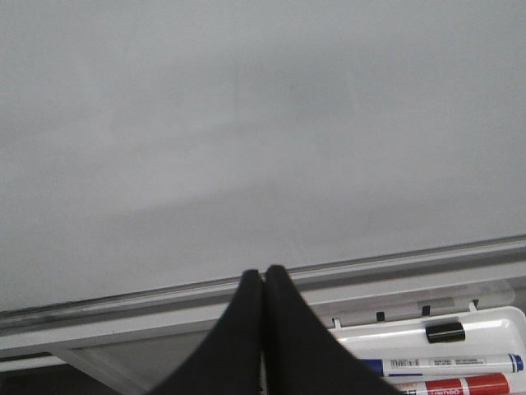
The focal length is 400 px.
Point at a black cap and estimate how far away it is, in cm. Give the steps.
Pixel: (445, 332)
Edges: (444, 323), (446, 342)
Apparent size = sqrt((446 - 444)^2 + (342 - 323)^2) = 19 px
Physical size: about 1.7 cm
Depth = focal length * physical size / apparent size = 400 * 1.7 / 19 = 35.8 cm
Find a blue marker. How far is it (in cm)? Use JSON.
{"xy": [445, 363], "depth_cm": 34.6}
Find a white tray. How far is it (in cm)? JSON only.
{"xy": [494, 325], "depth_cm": 35.4}
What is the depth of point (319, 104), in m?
0.188
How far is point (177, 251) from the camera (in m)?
0.267
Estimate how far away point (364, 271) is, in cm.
28.3
